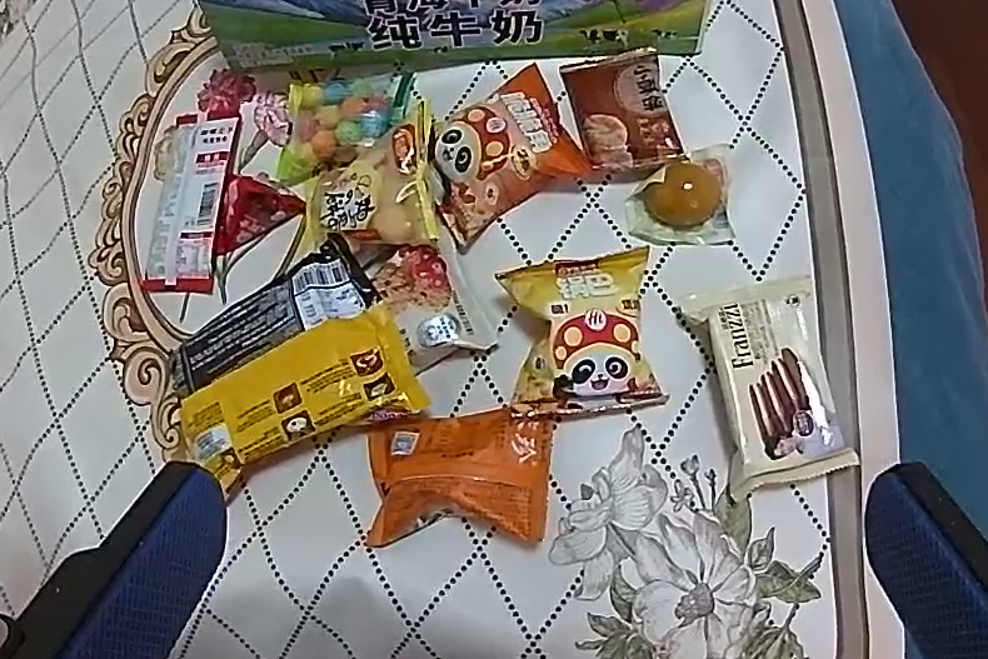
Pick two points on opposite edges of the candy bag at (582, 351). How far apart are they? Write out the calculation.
Real size ≈ 8.2 cm
Opposite edges: (572, 261), (589, 411)
Apparent size = √((589 - 572)² + (411 - 261)²) = 151 px
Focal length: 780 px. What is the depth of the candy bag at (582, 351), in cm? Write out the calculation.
Depth = focal length · real size / apparent size = 780 · 8.2 / 151 = 42.4 cm
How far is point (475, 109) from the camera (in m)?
0.47
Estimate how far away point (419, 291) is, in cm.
44.2
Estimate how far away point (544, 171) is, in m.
0.47
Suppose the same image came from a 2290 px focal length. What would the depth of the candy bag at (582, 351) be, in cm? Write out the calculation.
Depth = focal length · real size / apparent size = 2290 · 8.2 / 151 = 124.4 cm
